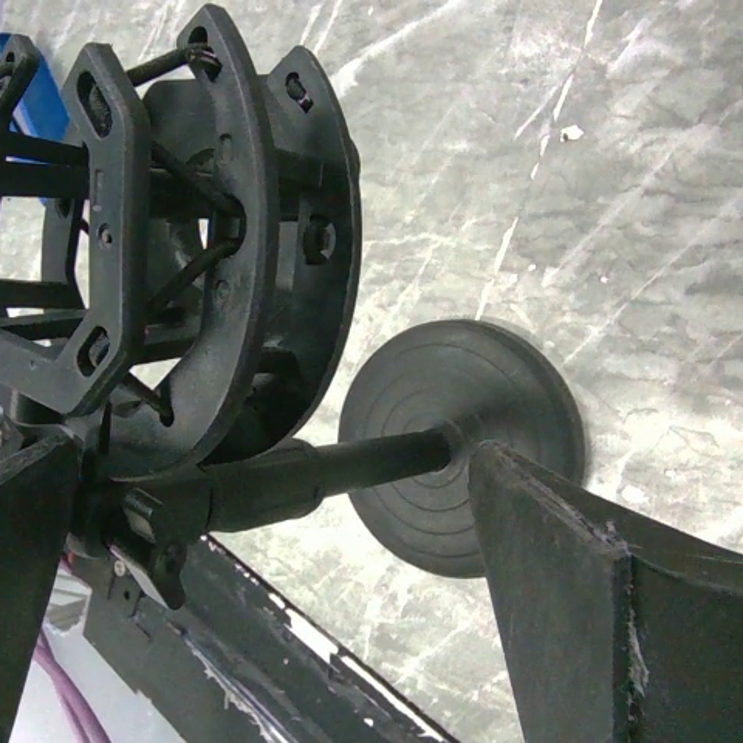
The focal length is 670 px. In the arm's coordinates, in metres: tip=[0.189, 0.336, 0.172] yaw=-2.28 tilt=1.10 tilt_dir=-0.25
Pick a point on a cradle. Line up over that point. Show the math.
Cradle: at (126, 232)
Where the gripper would land: (274, 452)
Error right in the image ≈ 0.018 m, after correcting for the viewing angle (in raw pixels, the point is left of the landing spot)
Error up in the image ≈ 0.037 m
Image right, in the arm's axes = (cos(yaw), sin(yaw)) = (cos(-2.28), sin(-2.28)) = (-0.651, -0.759)
Image up, in the arm's axes = (-sin(yaw), cos(yaw)) = (0.759, -0.651)
Move = error right × image right + error up × image up = 0.018 × (-0.651, -0.759) + 0.037 × (0.759, -0.651) = (0.016, -0.038) m
Goal = tip + move = (0.189, 0.336) + (0.016, -0.038) = (0.205, 0.298) m
Distance to move = √(0.016² + (-0.038)²) = 0.041 m
Lined up before the move (within 0.02 m)? 0.041 ≥ 0.02, so no
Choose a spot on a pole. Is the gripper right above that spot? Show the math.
Pole: at (359, 463)
Where the gripper would land: (274, 452)
Error right in the image ≈ -0.028 m, after correcting for the viewing angle (in raw pixels, the point is right of the landing spot)
Error up in the image ≈ -0.008 m
Image right, in the arm's axes = (cos(yaw), sin(yaw)) = (cos(-2.28), sin(-2.28)) = (-0.651, -0.759)
Image up, in the arm's axes = (-sin(yaw), cos(yaw)) = (0.759, -0.651)
Move = error right × image right + error up × image up = -0.028 × (-0.651, -0.759) + (-0.008) × (0.759, -0.651) = (0.012, 0.026) m
Goal = tip + move = (0.189, 0.336) + (0.012, 0.026) = (0.201, 0.362) m
Distance to move = √(0.012² + 0.026²) = 0.029 m
Lined up (within 0.02 m)? 0.029 ≥ 0.02, so no
